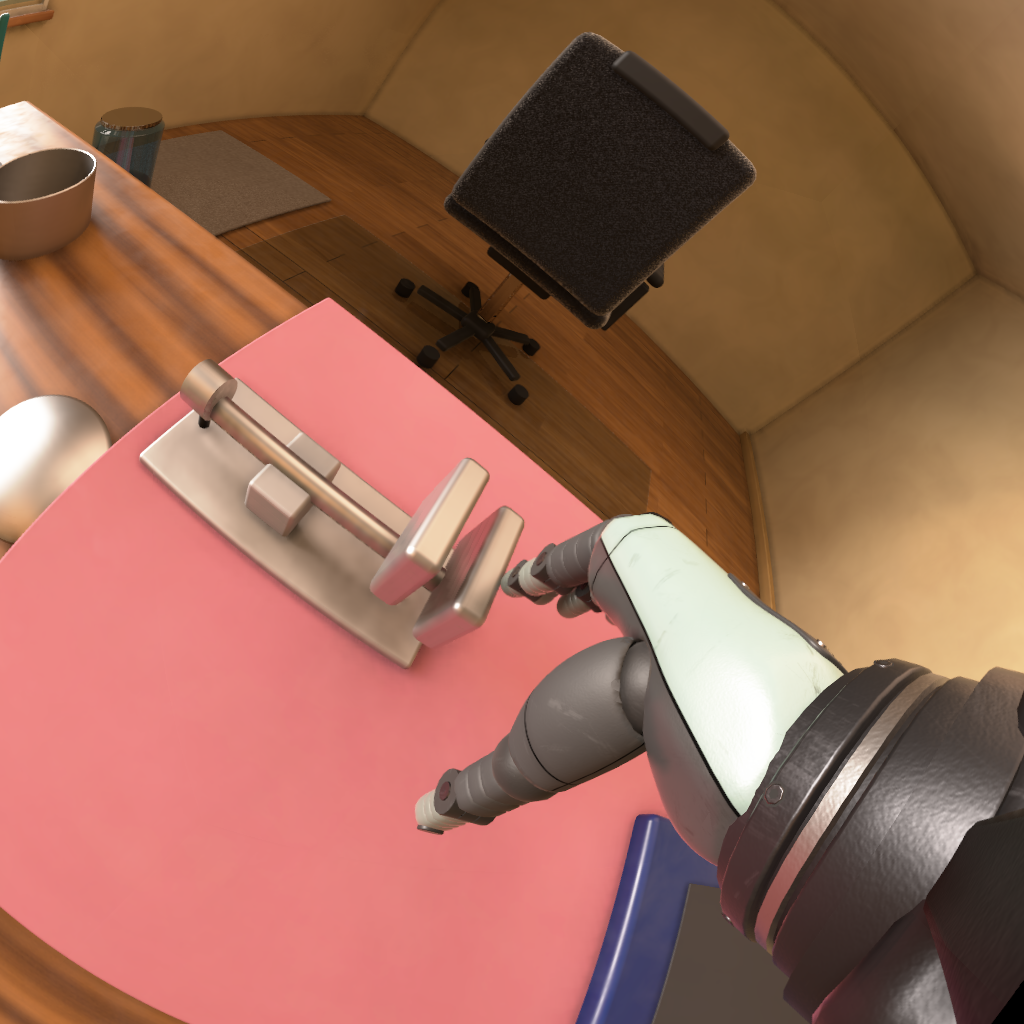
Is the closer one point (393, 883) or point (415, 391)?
point (393, 883)

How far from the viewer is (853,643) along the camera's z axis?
5.681 ft

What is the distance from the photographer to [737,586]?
0.100 m

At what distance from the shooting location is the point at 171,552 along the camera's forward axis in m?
0.192

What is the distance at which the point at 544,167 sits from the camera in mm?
962

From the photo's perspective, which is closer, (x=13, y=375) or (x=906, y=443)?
(x=13, y=375)

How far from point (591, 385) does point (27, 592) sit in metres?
2.339

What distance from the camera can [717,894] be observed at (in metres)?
0.260

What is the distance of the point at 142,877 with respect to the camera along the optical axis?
0.108 m

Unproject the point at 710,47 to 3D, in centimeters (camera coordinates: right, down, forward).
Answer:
(131.0, -306.5, 168.6)

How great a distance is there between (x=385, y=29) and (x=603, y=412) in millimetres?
3159

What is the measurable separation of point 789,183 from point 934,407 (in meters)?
1.785

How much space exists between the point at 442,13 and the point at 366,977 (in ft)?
14.124

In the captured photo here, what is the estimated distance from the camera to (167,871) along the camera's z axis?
0.118 meters

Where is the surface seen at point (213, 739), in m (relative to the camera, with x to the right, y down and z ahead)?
(-0.141, 0.107, 0.166)

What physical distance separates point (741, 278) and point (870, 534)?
2033mm

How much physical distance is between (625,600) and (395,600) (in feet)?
0.442

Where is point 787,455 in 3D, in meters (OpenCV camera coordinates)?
(2.089, -0.428, 3.026)

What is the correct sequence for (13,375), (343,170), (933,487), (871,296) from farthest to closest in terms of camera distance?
(871,296)
(343,170)
(933,487)
(13,375)

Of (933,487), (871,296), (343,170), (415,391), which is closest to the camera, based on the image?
(415,391)

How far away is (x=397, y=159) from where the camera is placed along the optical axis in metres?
2.430

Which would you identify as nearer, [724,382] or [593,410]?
[593,410]

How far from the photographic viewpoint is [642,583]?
0.106m
